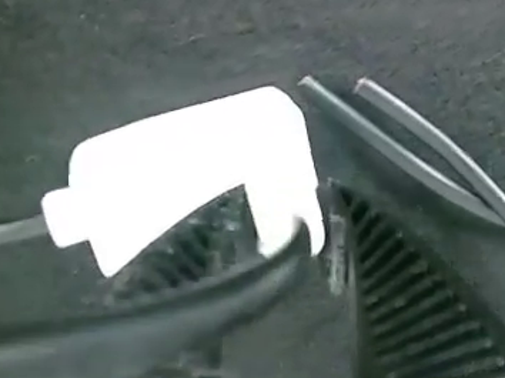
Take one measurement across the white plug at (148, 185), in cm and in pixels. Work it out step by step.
Physical span ≈ 5.5 cm
Endpoints: (45, 197), (314, 168)
Span in the image = √((314 − 45)² + (197 − 168)²) = 271 px
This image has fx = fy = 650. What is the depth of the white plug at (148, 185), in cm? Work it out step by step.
Distance from the camera = focal length × physical span ÷ span in the image = 650 × 5.5 ÷ 271 = 13.2 cm
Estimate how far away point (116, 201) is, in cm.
12.9
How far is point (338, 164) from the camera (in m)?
0.143
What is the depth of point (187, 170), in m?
0.130
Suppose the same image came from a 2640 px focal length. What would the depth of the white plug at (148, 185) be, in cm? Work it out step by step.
Distance from the camera = focal length × physical span ÷ span in the image = 2640 × 5.5 ÷ 271 = 53.6 cm
